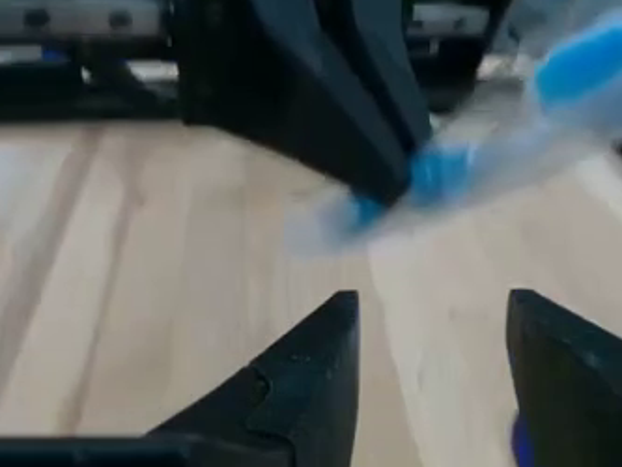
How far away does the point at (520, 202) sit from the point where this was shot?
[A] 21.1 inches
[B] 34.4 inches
A
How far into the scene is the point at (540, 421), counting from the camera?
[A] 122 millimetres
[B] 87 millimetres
B
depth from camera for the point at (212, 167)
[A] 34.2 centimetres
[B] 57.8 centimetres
B
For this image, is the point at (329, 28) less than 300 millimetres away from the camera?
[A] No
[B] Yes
B
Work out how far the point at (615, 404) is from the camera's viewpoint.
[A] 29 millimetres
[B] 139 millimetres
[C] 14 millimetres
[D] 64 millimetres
D
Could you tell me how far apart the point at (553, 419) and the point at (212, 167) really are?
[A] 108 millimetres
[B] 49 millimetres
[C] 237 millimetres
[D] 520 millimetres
D
